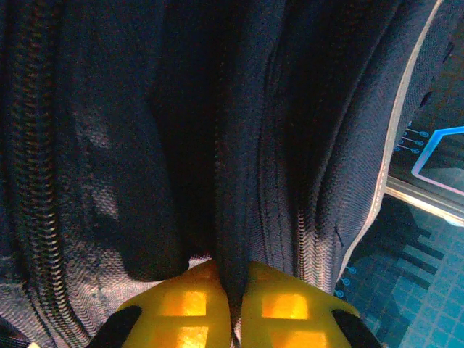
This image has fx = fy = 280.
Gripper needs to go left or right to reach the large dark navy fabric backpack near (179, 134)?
Left, no doubt.
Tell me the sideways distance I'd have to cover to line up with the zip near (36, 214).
That's 46 millimetres left.
